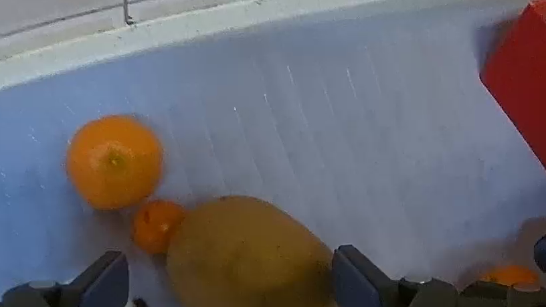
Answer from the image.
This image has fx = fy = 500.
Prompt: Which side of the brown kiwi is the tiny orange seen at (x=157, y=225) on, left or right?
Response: left

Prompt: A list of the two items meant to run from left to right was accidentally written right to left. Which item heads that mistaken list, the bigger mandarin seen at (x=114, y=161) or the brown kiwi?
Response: the brown kiwi

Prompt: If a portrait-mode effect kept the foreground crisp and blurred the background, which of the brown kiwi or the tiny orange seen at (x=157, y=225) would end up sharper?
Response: the brown kiwi

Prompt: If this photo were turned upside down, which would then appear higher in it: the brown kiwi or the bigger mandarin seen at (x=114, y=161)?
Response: the brown kiwi

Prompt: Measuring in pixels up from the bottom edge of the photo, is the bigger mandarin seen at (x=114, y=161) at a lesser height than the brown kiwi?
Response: no

